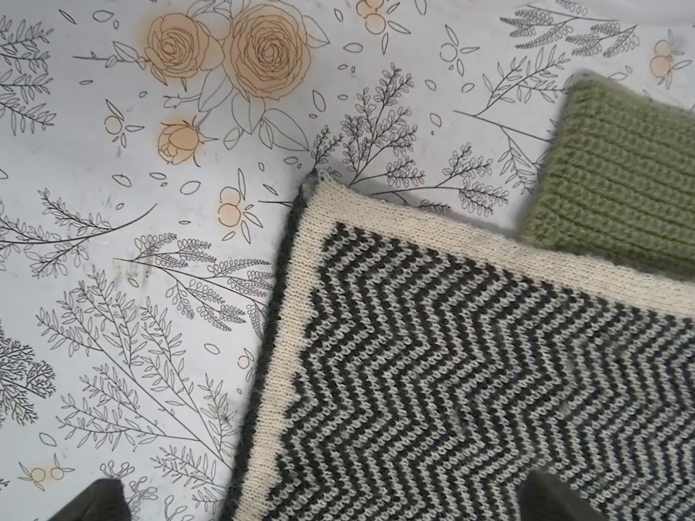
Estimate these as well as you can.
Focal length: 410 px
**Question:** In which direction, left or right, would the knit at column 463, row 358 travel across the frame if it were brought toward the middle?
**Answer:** left

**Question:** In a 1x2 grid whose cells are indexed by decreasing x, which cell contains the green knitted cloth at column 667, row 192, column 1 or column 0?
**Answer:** column 0

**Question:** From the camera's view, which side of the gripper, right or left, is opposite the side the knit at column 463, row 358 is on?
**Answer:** left

